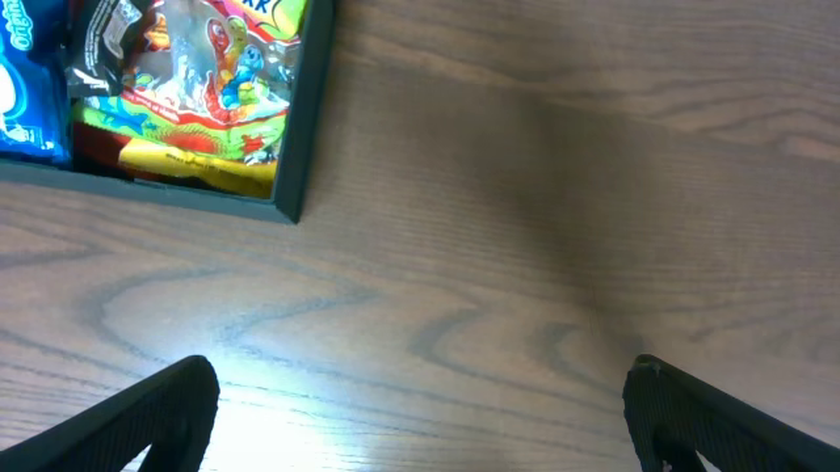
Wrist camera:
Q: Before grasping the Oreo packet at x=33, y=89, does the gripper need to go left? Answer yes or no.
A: yes
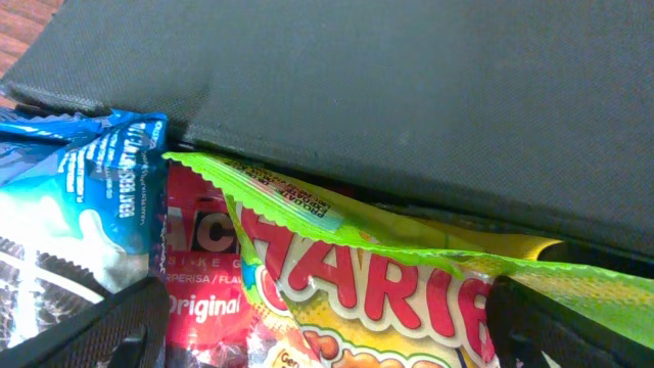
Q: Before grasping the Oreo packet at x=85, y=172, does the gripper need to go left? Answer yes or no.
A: yes
